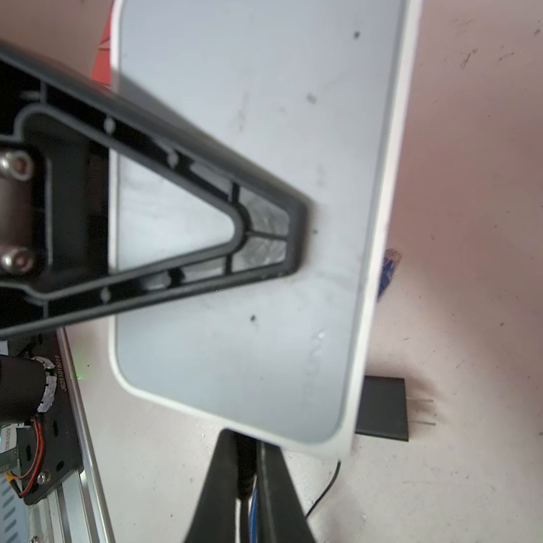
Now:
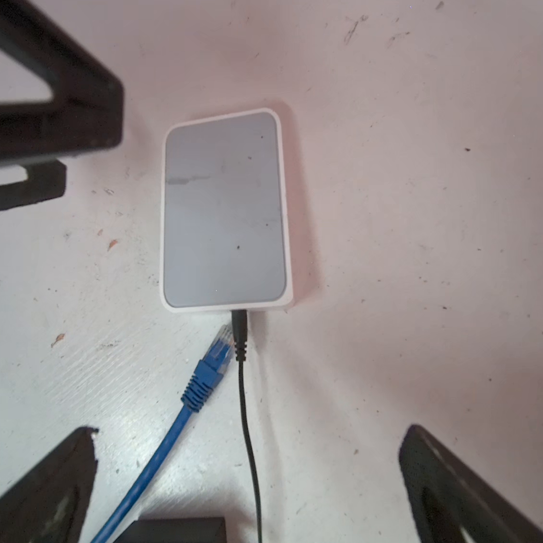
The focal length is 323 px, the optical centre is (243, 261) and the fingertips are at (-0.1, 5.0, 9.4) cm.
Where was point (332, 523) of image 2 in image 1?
[486, 373]
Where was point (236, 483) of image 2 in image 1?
[404, 350]
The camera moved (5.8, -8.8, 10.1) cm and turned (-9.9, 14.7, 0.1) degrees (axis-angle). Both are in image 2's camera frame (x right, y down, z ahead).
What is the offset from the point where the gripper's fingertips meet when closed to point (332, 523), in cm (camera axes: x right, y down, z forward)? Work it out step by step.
Same point in image 1: (486, 373)
Lens distortion: small
With the camera's turn undone = (486, 373) rotated by (9.9, -14.7, -0.1) degrees = (369, 302)
Shift in y = 302 - 523 = -221 px
Pixels from centre = 302 - 261 = 41 px
Depth = (focal length * move down - pixels from centre * move ahead) / shift = (323 * (-8.8) - 41 * 10.1) / (-221) = (-2842.4 - 414.1) / (-221) = -3256.5 / (-221) = 14.7 cm
Right of the camera: about 4.1 cm
Down from the camera: about 11.2 cm
Offset = (right, down, depth) - fingertips = (4.1, 11.2, 14.7) - (-0.1, 5.0, 9.4) = (4.2, 6.2, 5.3) cm
Would the fingertips close on that exact spot? no
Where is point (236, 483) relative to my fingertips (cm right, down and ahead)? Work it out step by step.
Same point in image 1: (404, 350)
Lens distortion: small
With the camera's turn undone = (404, 350) rotated by (9.9, -14.7, -0.1) degrees = (307, 287)
Shift in y = 287 - 483 = -196 px
Pixels from centre = 287 - 261 = 26 px
Depth = (focal length * move down - pixels from centre * move ahead) / shift = (323 * (-8.8) - 26 * 10.1) / (-196) = (-2842.4 - 262.6) / (-196) = -3105 / (-196) = 15.8 cm
Right of the camera: about -0.3 cm
Down from the camera: about 10.2 cm
Offset = (right, down, depth) - fingertips = (-0.3, 10.2, 15.8) - (-0.1, 5.0, 9.4) = (-0.2, 5.2, 6.4) cm
Would the fingertips close on that exact spot? no
